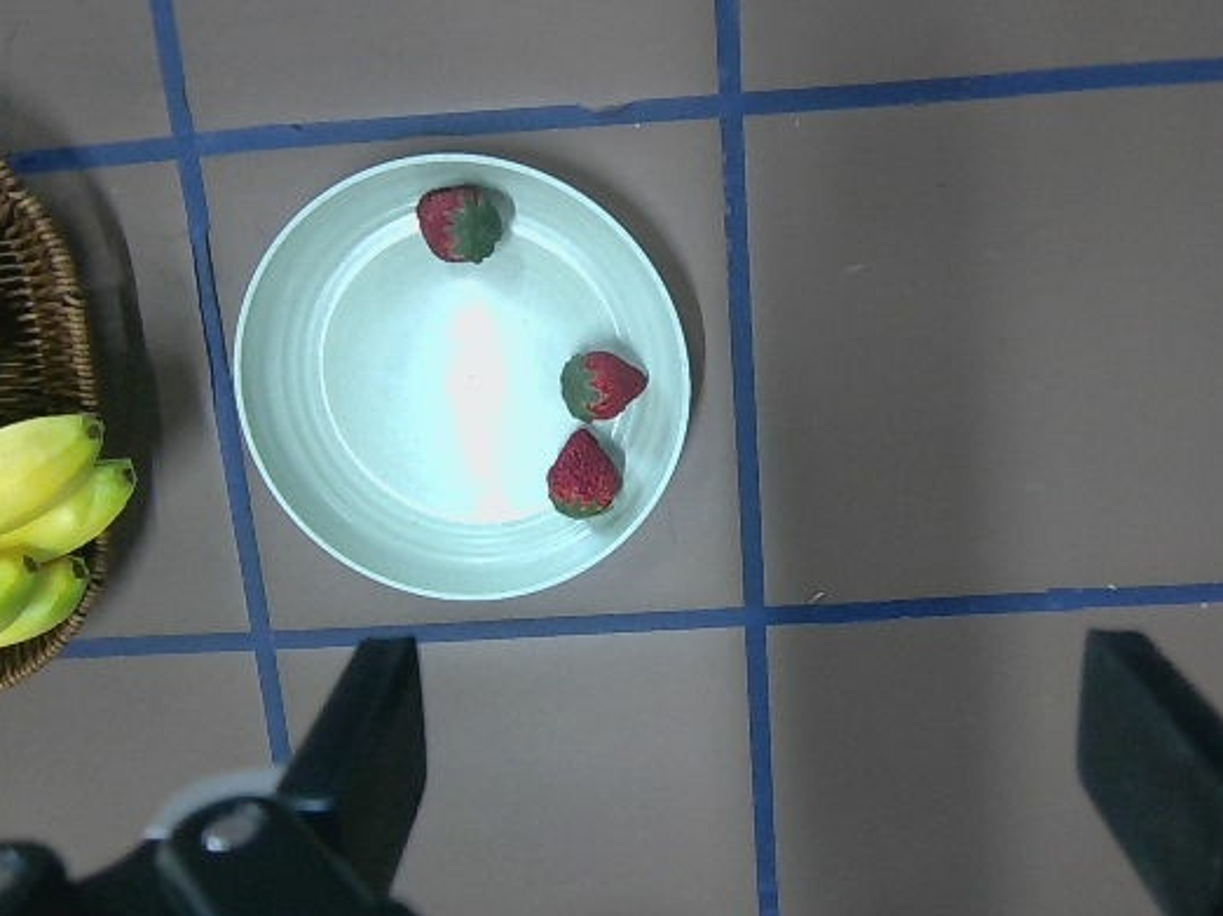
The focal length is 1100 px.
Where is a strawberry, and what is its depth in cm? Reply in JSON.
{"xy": [582, 476], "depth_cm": 47.4}
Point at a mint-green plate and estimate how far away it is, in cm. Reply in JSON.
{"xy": [404, 415], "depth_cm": 49.4}
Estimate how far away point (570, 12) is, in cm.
45.9
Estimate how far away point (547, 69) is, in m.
0.46
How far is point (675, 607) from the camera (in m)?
0.52
